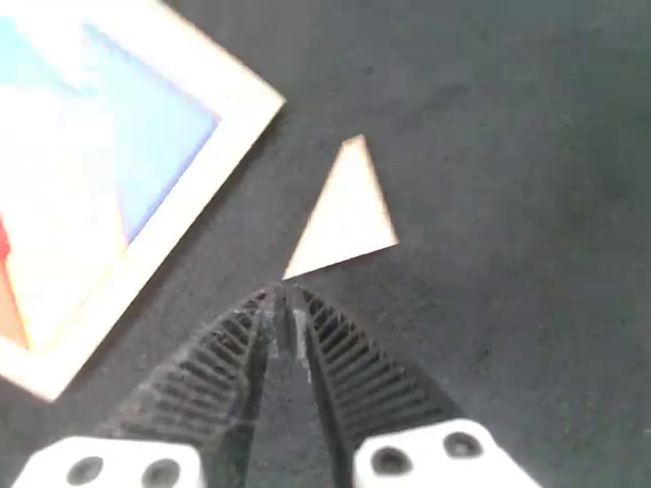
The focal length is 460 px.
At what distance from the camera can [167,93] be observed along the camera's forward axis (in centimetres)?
13.3

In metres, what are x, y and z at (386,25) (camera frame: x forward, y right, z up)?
(0.137, 0.020, 0.062)

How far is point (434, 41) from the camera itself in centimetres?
13.9

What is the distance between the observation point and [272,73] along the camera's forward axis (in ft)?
0.45

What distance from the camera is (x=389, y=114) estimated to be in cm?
14.3

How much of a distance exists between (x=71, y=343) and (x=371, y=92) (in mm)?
122

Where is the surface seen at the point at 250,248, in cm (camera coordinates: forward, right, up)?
(14.9, -2.2, -0.4)

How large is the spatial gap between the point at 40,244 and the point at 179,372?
0.250 feet

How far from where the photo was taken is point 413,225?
0.501 ft

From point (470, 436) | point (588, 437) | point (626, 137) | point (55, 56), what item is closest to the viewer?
point (470, 436)

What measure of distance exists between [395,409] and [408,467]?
0.01 metres

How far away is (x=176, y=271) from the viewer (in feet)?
0.49

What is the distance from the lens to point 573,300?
6.52 inches

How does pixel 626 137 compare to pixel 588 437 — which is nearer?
pixel 626 137

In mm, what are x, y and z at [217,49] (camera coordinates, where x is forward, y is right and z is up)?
(133, -29, 54)

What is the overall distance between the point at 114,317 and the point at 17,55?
0.08 metres

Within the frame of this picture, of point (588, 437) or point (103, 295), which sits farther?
point (588, 437)

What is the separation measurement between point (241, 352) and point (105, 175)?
72 mm

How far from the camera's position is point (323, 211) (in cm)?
14.8

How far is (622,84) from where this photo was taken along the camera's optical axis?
5.82 inches

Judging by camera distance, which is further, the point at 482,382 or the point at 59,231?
the point at 482,382

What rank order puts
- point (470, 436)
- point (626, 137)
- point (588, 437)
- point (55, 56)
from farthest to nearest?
1. point (588, 437)
2. point (626, 137)
3. point (55, 56)
4. point (470, 436)

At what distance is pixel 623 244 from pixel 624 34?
69 millimetres
